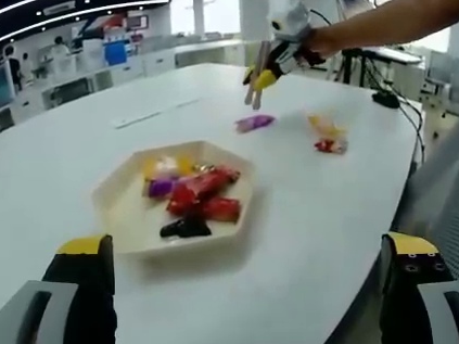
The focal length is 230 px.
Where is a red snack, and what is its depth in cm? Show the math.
Position in the image: (220, 209)
Edges: (203, 206), (240, 212)
Apparent size = √((240 − 203)² + (212 − 206)²) = 37 px
True size ≈ 4.1 cm
Distance = focal length × true size / apparent size = 230 × 4.1 / 37 = 25.5 cm
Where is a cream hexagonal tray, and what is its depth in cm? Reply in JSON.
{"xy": [134, 218], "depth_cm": 24.3}
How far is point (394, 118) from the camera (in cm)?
51.1
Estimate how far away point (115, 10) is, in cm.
507.8
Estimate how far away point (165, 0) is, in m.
5.284
